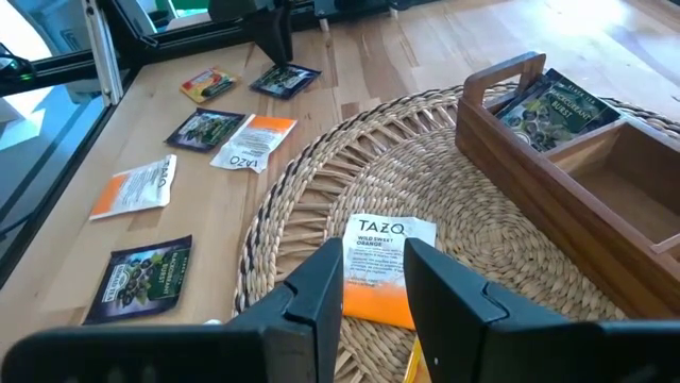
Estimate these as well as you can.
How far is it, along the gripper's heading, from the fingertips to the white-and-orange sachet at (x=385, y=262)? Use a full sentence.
In the gripper's forward direction, the gap from the tips to the white-and-orange sachet at (x=385, y=262) measures 4.3 inches.
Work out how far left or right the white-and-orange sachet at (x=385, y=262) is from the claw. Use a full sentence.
Relative to the jaws, the side-to-side position of the white-and-orange sachet at (x=385, y=262) is 0.6 inches right.
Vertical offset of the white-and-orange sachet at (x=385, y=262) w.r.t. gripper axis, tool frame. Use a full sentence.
The TCP, moving up or down in the tool frame to center on the white-and-orange sachet at (x=385, y=262), needs to go 2.8 inches down.
